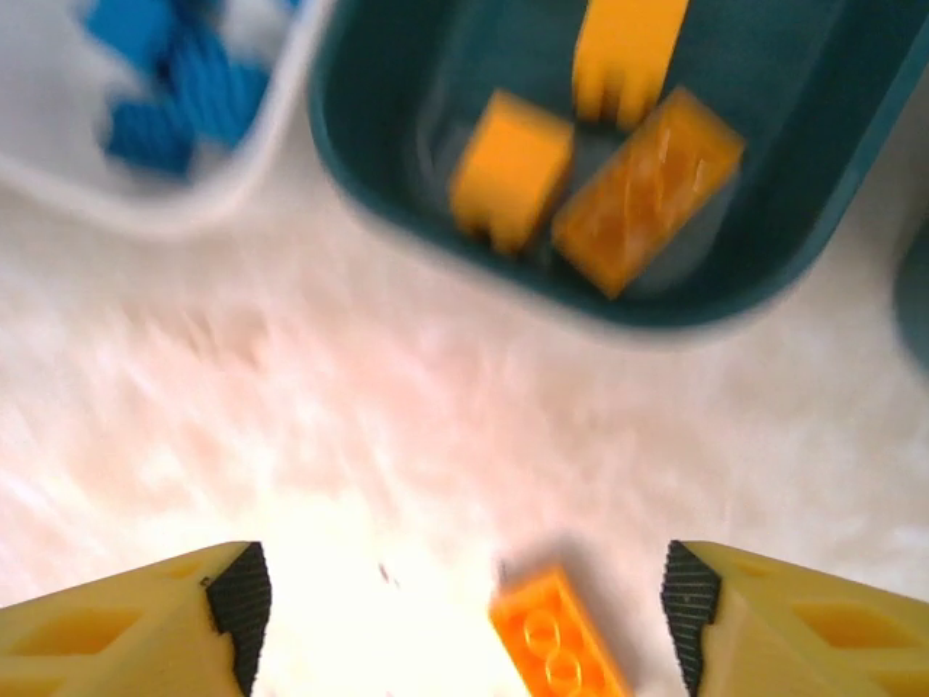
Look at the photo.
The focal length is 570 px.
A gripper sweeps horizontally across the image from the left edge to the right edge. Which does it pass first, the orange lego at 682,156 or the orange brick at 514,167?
the orange brick
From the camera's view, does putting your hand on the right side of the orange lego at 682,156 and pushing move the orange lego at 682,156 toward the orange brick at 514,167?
yes
